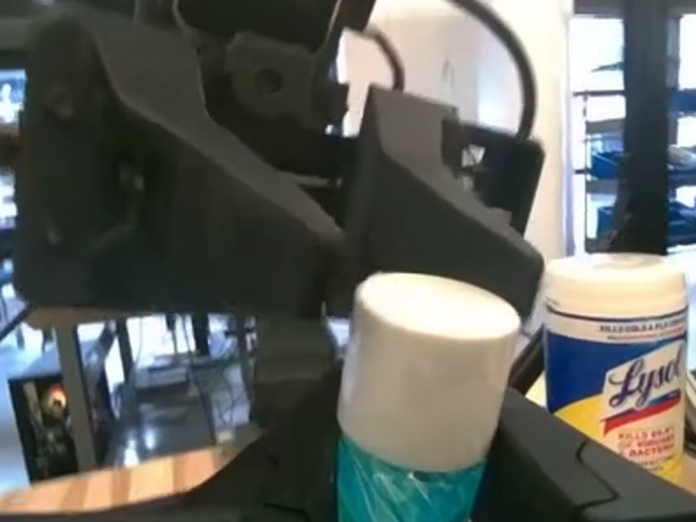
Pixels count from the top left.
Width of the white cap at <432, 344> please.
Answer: 0.022 meters
